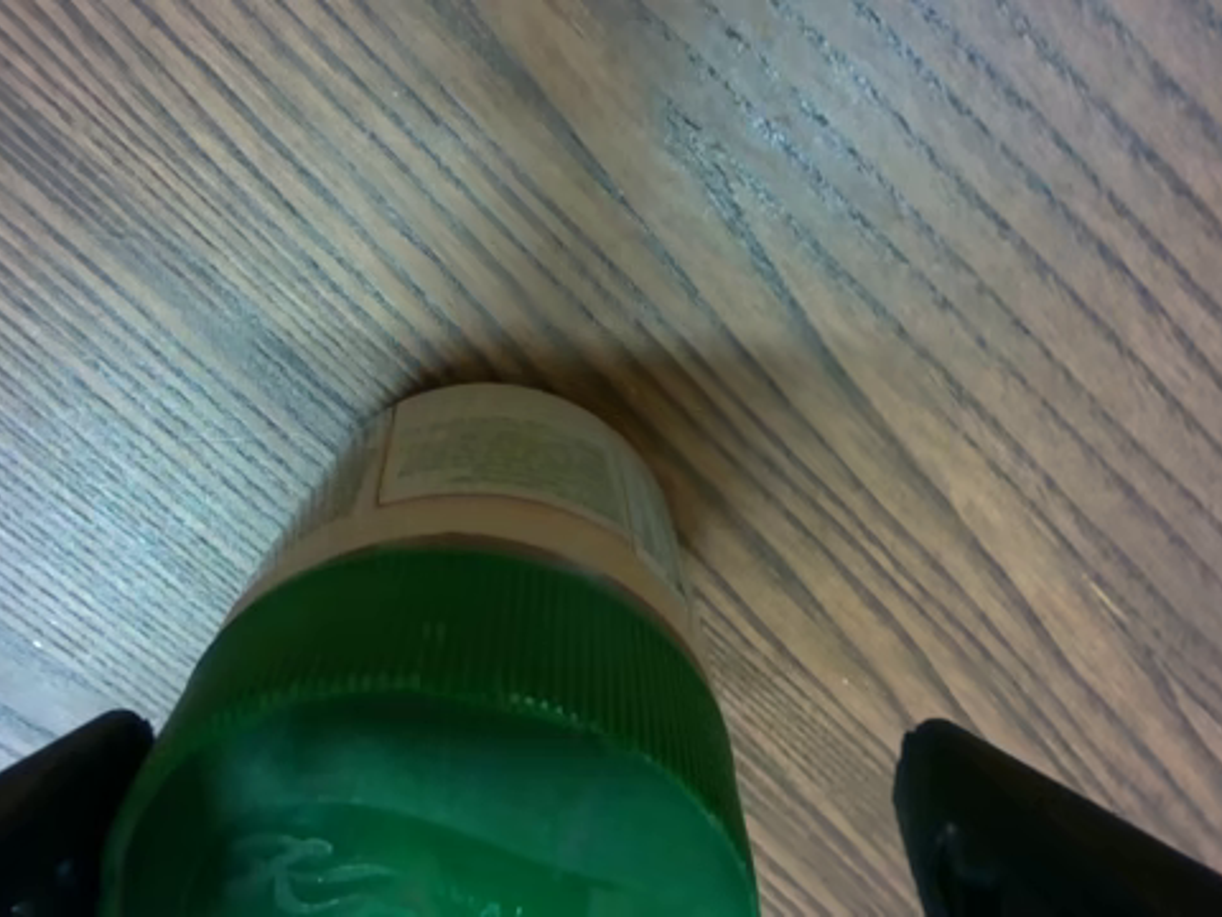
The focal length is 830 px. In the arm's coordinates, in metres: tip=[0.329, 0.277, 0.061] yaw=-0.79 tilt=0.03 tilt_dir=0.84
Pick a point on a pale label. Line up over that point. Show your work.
Pale label: at (505, 459)
Going straight down, the gripper lands at: (533, 758)
Gap right in the image ≈ -0.004 m
Gap up in the image ≈ 0.024 m
Image right, in the arm's axes = (cos(yaw), sin(yaw)) = (cos(-0.79), sin(-0.79)) = (0.704, -0.710)
Image up, in the arm's axes = (-sin(yaw), cos(yaw)) = (0.710, 0.704)
Move = gap right · image right + gap up · image up = -0.004 · (0.704, -0.710) + 0.024 · (0.710, 0.704) = (0.014, 0.020) m
Target = tip + move = (0.329, 0.277) + (0.014, 0.020) = (0.343, 0.297) m
Distance to move = √(0.014² + 0.020²) = 0.024 m
Lined up to begin with (within 0.02 m)? 0.024 ≥ 0.02, so no
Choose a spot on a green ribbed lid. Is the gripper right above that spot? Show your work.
Green ribbed lid: at (456, 739)
Going straight down, the gripper lands at: (533, 758)
Gap right in the image ≈ -0.006 m
Gap up in the image ≈ 0.018 m
Image right, in the arm's axes = (cos(yaw), sin(yaw)) = (cos(-0.79), sin(-0.79)) = (0.704, -0.710)
Image up, in the arm's axes = (-sin(yaw), cos(yaw)) = (0.710, 0.704)
Move = gap right · image right + gap up · image up = -0.006 · (0.704, -0.710) + 0.018 · (0.710, 0.704) = (0.009, 0.017) m
Target = tip + move = (0.329, 0.277) + (0.009, 0.017) = (0.338, 0.294) m
Distance to move = √(0.009² + 0.017²) = 0.019 m
Lined up (within 0.02 m)? 0.019 < 0.02, so yes
